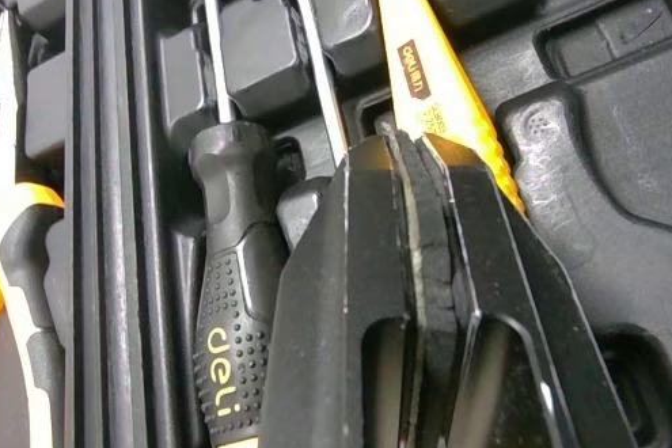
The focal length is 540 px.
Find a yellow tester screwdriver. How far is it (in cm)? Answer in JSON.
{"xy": [436, 101], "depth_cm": 10.4}
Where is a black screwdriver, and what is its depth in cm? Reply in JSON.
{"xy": [234, 152], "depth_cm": 11.9}
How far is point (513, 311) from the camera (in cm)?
5.8
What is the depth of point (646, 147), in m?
0.100
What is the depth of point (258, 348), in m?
0.098
